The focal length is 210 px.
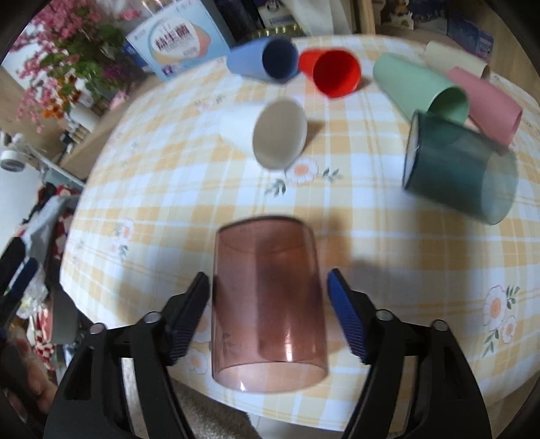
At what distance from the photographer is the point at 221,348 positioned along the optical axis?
8.2cm

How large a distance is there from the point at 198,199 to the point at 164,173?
0.089 metres

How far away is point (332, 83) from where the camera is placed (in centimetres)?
20.6

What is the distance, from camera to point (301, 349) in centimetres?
7.7

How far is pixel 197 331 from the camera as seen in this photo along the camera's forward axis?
6.41 inches

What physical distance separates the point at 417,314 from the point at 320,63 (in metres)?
0.264

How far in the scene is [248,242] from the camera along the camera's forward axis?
0.336 feet

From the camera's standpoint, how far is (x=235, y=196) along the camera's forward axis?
200mm

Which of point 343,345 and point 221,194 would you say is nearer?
point 343,345

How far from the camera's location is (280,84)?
0.819 ft

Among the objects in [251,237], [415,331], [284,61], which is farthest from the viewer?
[284,61]

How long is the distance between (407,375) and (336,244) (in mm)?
123

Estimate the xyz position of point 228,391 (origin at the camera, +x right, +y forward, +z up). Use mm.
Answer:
(-33, 134, -142)

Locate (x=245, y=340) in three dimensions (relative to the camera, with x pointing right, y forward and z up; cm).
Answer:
(-0.9, 7.9, -4.9)

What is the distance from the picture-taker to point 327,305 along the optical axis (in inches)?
5.49

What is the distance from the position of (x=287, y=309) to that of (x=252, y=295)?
16 millimetres

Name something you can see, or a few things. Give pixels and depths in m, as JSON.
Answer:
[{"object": "brown cup", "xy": [268, 307], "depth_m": 0.085}]
